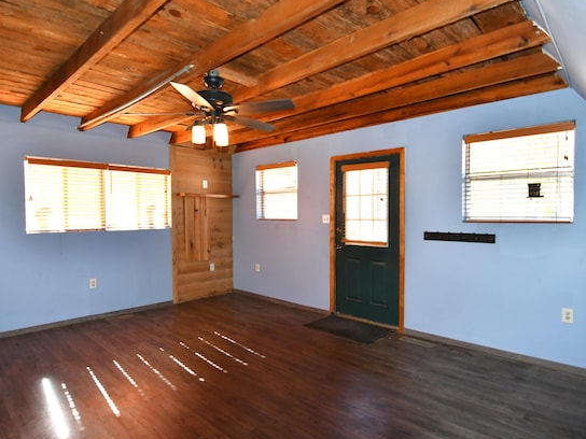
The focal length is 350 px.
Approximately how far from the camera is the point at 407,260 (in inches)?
156

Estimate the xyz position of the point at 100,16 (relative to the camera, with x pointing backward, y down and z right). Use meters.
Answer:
(-2.24, -1.26, -1.19)

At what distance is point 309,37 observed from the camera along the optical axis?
2.44 m

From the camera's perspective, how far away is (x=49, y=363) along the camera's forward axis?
133 inches

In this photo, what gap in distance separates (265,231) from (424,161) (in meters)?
2.79

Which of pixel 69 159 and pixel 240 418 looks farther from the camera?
pixel 69 159

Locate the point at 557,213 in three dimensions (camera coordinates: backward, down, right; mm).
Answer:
(-2978, -53, 2350)

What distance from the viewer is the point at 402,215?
13.1 ft

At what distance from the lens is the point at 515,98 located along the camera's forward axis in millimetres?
3168

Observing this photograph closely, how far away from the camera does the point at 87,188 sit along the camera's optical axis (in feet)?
15.3

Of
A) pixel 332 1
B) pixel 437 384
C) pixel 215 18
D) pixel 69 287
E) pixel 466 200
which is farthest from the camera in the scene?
pixel 69 287

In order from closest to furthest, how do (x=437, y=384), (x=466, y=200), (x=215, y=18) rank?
(x=215, y=18), (x=437, y=384), (x=466, y=200)

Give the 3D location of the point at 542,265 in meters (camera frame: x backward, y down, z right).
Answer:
(-3.04, 0.41, 2.26)

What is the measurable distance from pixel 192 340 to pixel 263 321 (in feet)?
3.19

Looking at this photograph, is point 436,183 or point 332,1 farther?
point 436,183

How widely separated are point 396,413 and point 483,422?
22.1 inches

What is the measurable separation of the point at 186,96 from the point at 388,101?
2.07 m

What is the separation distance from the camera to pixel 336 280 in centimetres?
470

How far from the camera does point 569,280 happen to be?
9.54ft

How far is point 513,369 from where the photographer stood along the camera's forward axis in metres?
2.99

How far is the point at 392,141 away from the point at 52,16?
3273mm

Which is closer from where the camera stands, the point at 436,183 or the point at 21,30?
the point at 21,30

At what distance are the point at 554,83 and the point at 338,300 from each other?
332 centimetres
